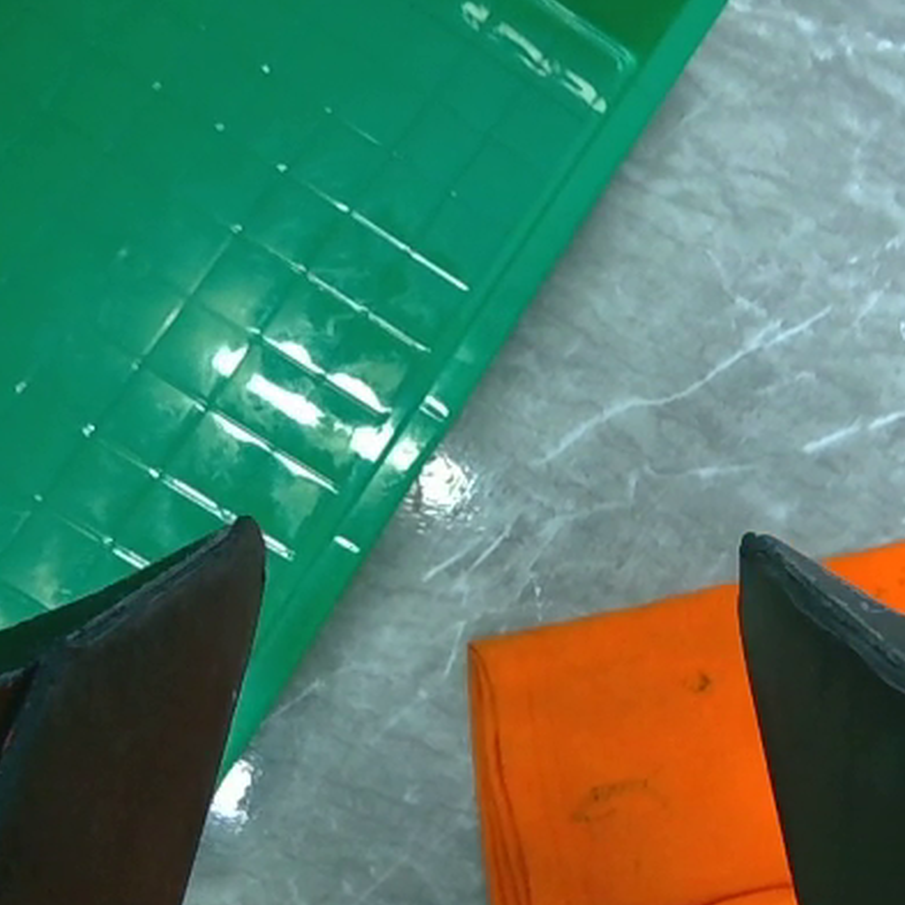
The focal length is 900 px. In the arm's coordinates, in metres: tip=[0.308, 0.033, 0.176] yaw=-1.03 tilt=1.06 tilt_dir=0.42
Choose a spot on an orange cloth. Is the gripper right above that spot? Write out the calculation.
Orange cloth: pixel (636, 864)
Spot straight below the gripper: (415, 573)
Offset right in the picture ≈ 0.078 m
Offset up in the picture ≈ -0.097 m
Picture right, in the arm's axes = (cos(yaw), sin(yaw)) = (cos(-1.03), sin(-1.03)) = (0.515, -0.857)
Picture up, in the arm's axes = (-sin(yaw), cos(yaw)) = (0.857, 0.515)
Move = offset right × picture right + offset up × picture up = 0.078 × (0.515, -0.857) + (-0.097) × (0.857, 0.515) = (-0.043, -0.117) m
Goal = tip + move = (0.308, 0.033) + (-0.043, -0.117) = (0.265, -0.084) m
Length of the move = √((-0.043)² + (-0.117)²) = 0.125 m
Lined up (within 0.02 m)? 0.125 ≥ 0.02, so no
